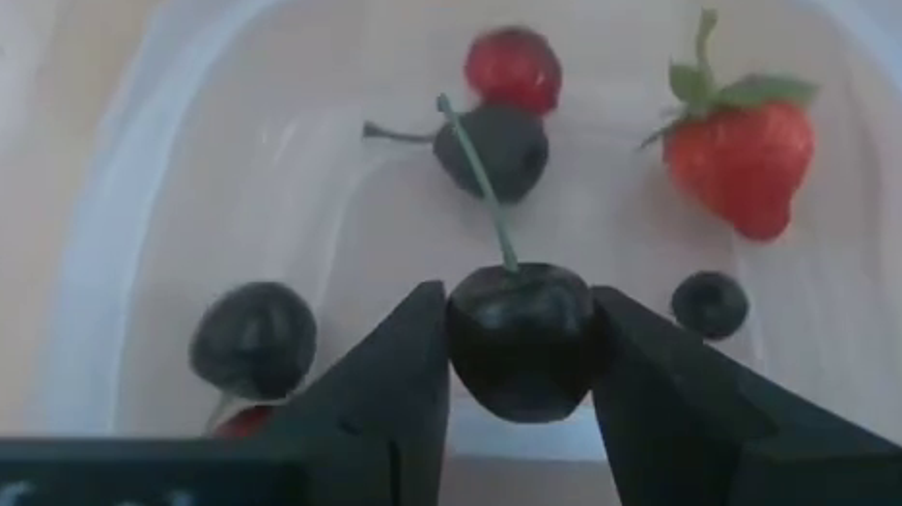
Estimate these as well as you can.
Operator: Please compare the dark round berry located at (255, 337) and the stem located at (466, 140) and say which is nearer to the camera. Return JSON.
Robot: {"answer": "dark round berry"}
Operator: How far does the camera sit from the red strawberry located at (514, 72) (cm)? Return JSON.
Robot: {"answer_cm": 16.7}
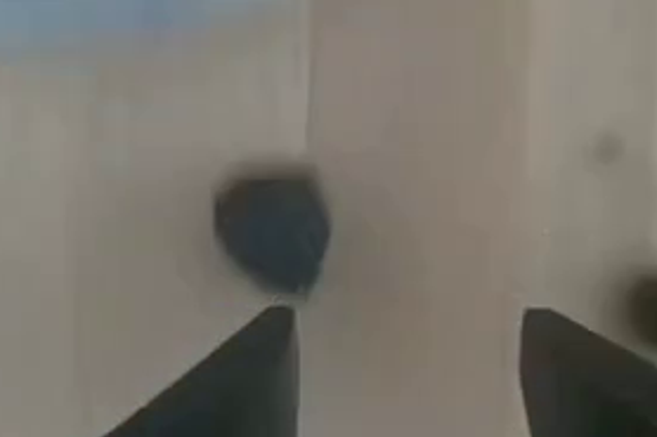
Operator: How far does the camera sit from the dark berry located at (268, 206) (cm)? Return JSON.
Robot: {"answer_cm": 15.7}
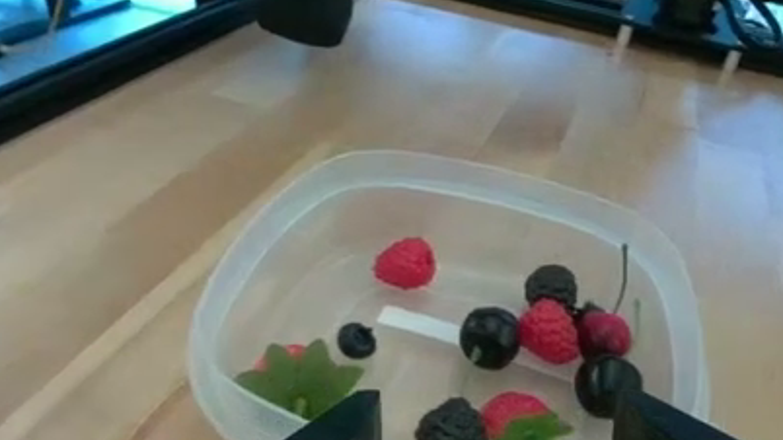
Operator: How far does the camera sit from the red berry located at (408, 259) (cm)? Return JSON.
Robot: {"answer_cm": 28.4}
